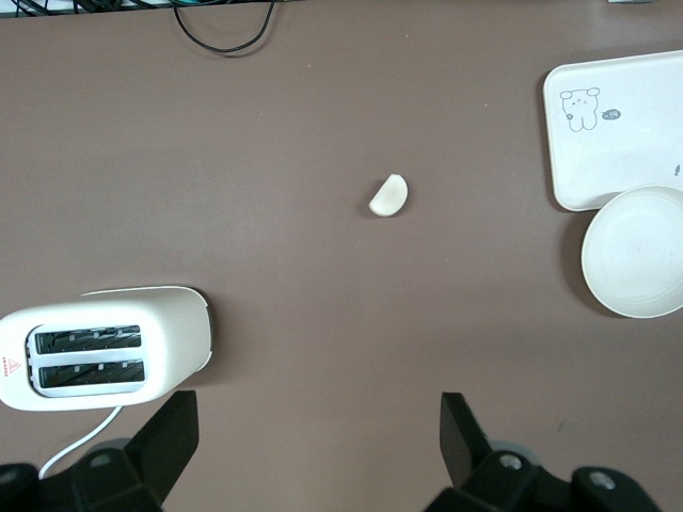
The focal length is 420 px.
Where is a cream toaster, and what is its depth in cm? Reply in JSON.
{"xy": [101, 348], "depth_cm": 51.7}
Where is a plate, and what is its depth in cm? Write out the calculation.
Pixel: (637, 251)
Edge pixels: (631, 190), (631, 317)
Size in the image = 317 − 190 = 127 px
Actual size ≈ 19.0 cm
Depth = focal length × actual size / size in the image = 420 × 19.0 / 127 = 62.8 cm
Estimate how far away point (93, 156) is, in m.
0.645
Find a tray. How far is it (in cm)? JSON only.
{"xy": [620, 139], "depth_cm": 62.3}
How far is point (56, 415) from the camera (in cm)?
64.9
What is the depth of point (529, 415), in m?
0.636
